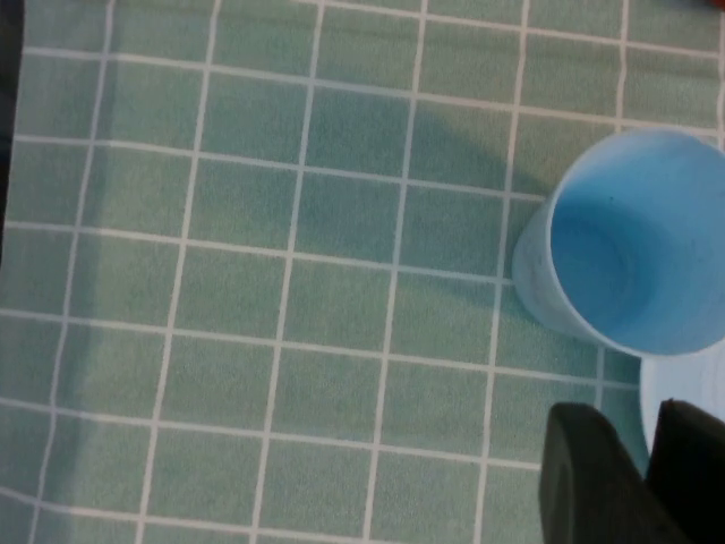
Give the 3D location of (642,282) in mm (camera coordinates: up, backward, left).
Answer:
(-2, -330, -132)

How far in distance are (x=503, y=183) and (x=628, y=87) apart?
3.30 inches

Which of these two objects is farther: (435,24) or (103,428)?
(435,24)

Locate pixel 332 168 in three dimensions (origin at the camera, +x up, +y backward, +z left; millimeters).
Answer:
(56, -350, 17)

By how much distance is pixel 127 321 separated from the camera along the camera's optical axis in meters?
0.334

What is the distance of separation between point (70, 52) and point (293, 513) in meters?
0.258

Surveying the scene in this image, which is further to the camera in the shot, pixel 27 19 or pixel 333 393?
pixel 27 19

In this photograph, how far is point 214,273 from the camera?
0.339m

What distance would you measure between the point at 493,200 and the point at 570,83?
7.6 centimetres

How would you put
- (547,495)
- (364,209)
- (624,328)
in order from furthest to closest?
(364,209) → (624,328) → (547,495)

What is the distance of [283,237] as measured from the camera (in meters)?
0.343

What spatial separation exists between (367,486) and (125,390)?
12.3 cm

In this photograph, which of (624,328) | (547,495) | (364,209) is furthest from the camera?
(364,209)

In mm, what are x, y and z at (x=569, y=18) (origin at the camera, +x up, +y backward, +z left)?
(137, -367, -107)

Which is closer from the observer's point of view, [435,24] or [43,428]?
[43,428]

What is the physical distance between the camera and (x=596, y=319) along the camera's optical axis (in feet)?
1.105

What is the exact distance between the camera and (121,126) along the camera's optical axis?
0.353 m

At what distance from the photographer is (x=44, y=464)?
0.323 meters

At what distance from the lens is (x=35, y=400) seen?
0.328m

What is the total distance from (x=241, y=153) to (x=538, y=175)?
0.151 meters

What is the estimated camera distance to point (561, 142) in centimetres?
35.4

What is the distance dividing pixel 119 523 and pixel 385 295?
162mm

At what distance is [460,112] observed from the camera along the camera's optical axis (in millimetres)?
356
